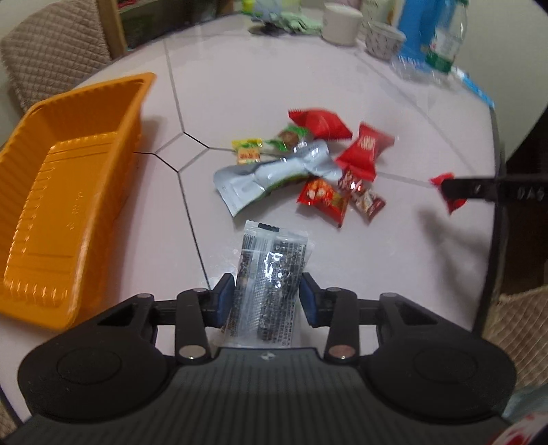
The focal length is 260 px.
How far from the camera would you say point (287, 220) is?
0.745 ft

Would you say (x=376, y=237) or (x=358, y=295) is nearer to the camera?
(x=358, y=295)

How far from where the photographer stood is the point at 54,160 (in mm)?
249

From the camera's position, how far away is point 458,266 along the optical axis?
21.0cm

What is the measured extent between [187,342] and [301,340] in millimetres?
133

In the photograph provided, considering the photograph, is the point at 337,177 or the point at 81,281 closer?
the point at 81,281

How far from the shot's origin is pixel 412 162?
0.913ft

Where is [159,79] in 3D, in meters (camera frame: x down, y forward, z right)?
(-0.224, 0.347, -0.178)

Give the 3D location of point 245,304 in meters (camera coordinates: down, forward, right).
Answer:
(0.052, 0.143, -0.013)

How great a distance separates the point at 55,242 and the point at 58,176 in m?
0.098

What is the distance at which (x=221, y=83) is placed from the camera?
0.339m

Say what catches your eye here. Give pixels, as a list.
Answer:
- clear dark-speckled packet (271, 274)

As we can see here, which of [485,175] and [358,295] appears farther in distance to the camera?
[485,175]

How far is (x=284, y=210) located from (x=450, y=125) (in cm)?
35.2

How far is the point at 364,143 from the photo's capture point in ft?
0.806

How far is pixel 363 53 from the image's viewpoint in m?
0.447

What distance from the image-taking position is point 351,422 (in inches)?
1.41

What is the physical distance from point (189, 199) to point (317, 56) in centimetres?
37.6
